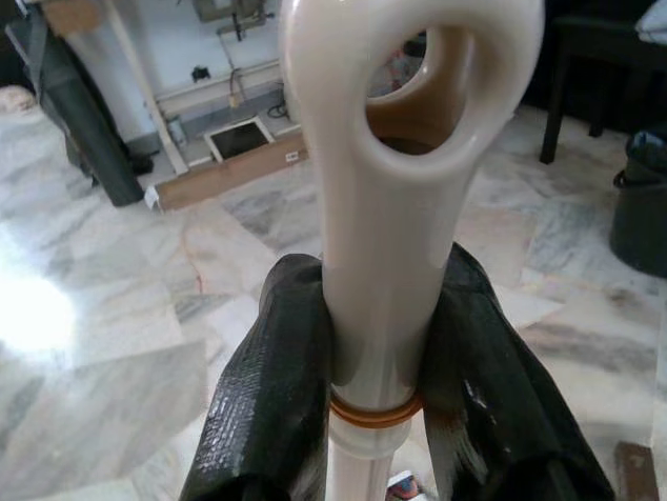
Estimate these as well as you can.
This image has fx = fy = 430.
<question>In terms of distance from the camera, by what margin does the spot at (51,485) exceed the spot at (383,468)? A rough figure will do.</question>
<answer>Roughly 72 cm</answer>
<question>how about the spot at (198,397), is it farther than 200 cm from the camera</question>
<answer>No</answer>
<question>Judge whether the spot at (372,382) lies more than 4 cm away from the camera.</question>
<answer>Yes</answer>
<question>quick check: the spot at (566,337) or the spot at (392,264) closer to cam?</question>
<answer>The spot at (392,264)</answer>
